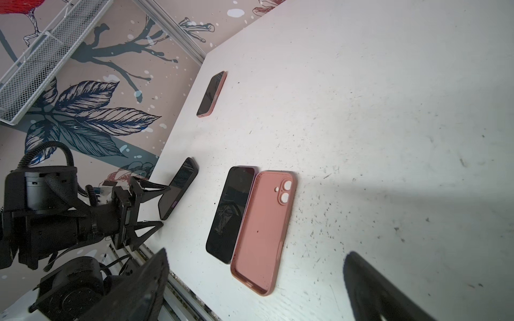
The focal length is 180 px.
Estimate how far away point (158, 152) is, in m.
0.711
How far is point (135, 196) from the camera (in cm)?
34.6
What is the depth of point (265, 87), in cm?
40.8
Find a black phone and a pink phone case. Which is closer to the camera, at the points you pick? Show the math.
Black phone: at (186, 174), depth ≈ 45.3 cm
Pink phone case: at (256, 259), depth ≈ 25.0 cm
Compare the depths: 25.0 < 45.3
Answer: pink phone case
